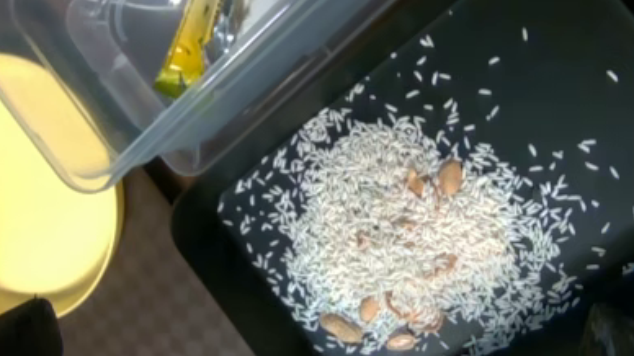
**Question:** Which vertical edge of the picture, right or left, is furthest from the yellow plate @ (15, 235)?
**Answer:** Right.

**Question:** Compared with the right side of the image, does the left side show less or more of the yellow plate @ (15, 235)?
**Answer:** More.

